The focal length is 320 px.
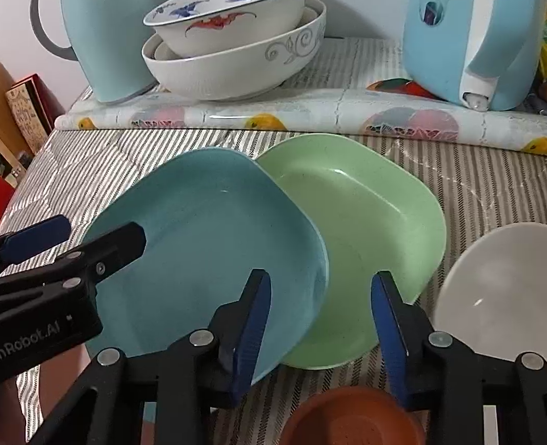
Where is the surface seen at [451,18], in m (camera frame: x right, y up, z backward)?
(0.137, 0.163, -0.182)

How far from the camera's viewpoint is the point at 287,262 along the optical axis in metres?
0.155

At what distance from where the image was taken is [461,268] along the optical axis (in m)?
0.126

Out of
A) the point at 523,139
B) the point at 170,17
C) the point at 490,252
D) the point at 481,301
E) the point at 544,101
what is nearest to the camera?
the point at 490,252

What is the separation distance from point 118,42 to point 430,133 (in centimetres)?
35.5

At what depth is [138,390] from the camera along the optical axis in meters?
0.069

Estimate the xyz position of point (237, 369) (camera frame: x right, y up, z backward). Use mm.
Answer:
(-10, -37, -74)

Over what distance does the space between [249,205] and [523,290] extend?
178mm

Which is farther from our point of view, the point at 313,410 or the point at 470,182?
the point at 470,182

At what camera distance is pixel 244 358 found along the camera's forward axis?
0.079m

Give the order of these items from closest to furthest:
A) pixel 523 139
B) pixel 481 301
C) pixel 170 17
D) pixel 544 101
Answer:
pixel 481 301 < pixel 523 139 < pixel 544 101 < pixel 170 17

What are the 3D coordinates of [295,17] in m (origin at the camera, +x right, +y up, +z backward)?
(0.014, 0.186, -0.245)

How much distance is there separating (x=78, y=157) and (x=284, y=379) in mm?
335

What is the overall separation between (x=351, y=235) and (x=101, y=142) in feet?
1.001

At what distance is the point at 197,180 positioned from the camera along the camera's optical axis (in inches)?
7.69

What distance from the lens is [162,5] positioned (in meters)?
0.281

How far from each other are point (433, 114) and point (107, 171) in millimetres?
316

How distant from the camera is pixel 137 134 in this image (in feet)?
1.047

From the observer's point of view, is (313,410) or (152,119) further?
(152,119)

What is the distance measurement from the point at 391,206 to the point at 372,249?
0.032 meters

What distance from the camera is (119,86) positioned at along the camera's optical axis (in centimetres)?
34.3

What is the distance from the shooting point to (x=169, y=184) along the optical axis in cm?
19.5
